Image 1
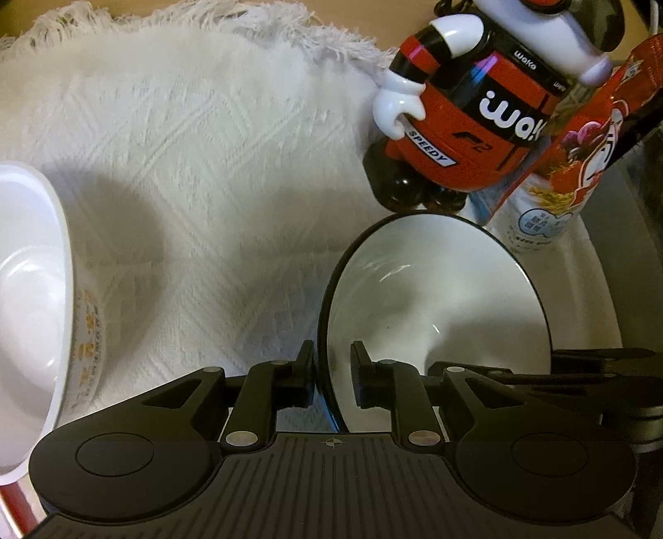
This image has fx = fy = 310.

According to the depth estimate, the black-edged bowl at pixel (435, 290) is 18.2 cm from the camera.
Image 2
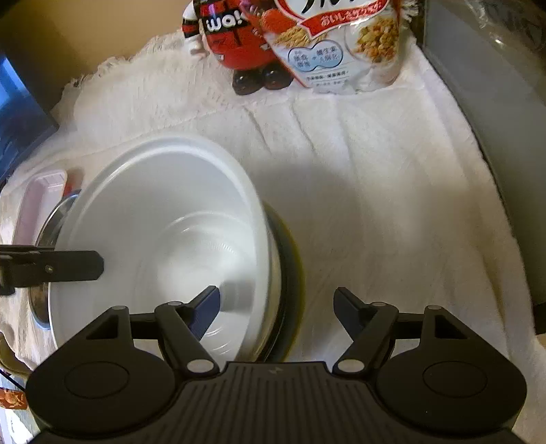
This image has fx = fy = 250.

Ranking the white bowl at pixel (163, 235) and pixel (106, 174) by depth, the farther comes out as the white bowl at pixel (163, 235).
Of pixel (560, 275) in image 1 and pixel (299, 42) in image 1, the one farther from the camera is pixel (560, 275) in image 1.
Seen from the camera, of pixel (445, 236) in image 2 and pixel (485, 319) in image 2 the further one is pixel (445, 236) in image 2.
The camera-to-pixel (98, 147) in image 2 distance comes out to 37.9 cm.
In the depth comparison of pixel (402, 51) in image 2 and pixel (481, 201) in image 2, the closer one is pixel (481, 201) in image 2.
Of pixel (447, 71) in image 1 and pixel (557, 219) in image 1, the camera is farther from pixel (557, 219) in image 1.
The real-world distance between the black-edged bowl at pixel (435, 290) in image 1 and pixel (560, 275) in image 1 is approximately 21.4 cm.
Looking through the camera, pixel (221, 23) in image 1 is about 15.0 cm away.
